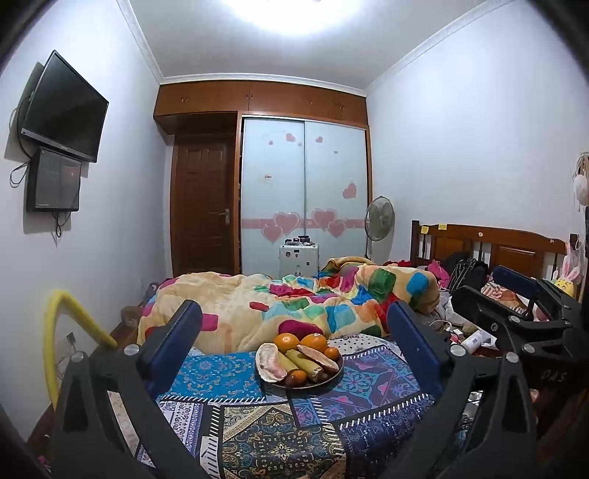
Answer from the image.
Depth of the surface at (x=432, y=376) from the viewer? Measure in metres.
It's roughly 0.067 metres from the lens.
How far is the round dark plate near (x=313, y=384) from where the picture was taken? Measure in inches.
I'd say 14.8 inches.
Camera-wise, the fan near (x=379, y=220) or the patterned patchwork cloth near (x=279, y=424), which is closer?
The patterned patchwork cloth.
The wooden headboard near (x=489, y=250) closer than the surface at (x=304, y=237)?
yes
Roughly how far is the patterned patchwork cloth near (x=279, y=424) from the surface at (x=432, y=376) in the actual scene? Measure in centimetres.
Somewhere around 33.3 centimetres.
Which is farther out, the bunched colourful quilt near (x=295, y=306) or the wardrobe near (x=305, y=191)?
The wardrobe is more distant.
